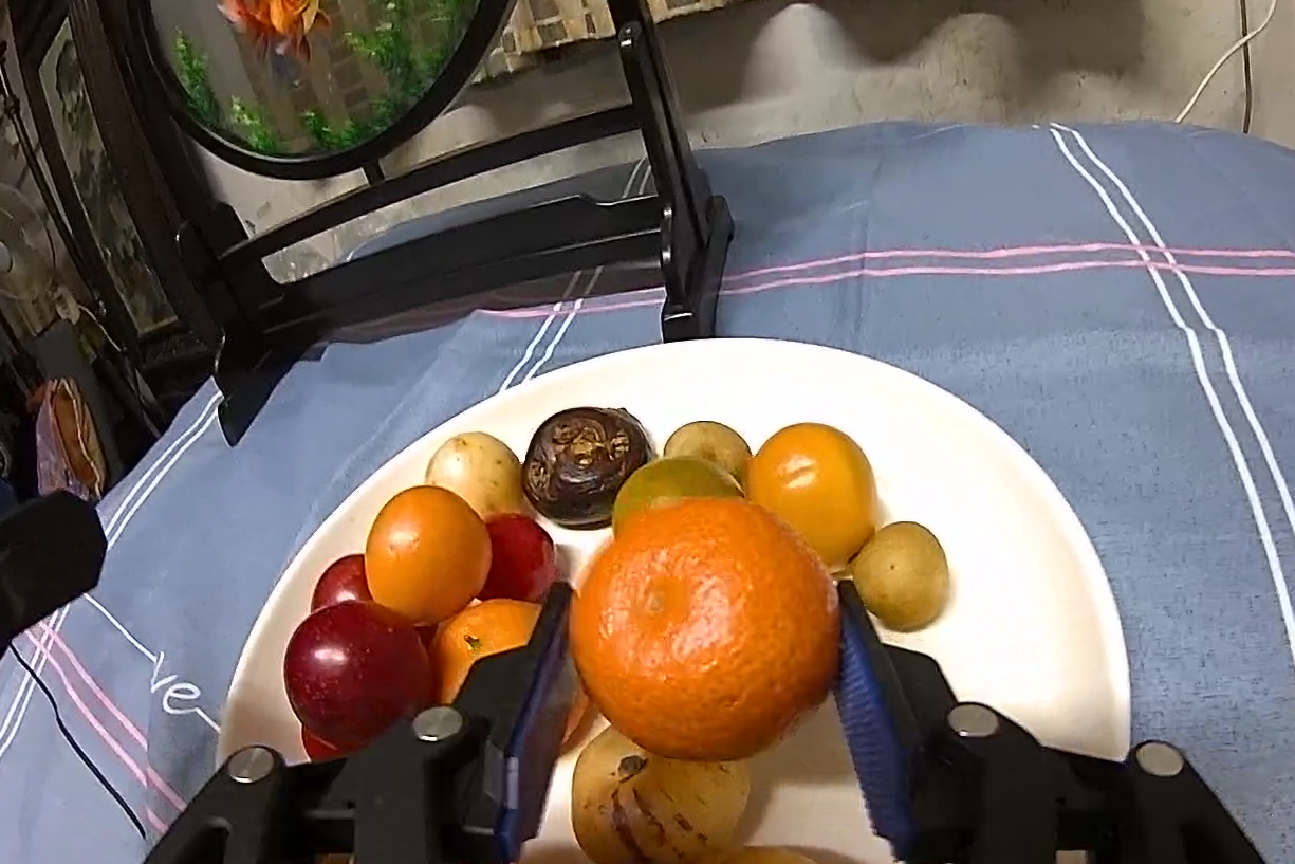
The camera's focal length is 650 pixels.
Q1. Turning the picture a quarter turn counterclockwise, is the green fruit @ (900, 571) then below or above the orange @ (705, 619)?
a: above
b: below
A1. a: above

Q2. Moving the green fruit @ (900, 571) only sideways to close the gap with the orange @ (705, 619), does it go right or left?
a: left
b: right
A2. a: left

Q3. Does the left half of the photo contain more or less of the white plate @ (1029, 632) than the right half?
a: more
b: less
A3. b: less

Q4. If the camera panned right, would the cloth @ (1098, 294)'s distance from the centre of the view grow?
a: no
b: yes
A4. a: no

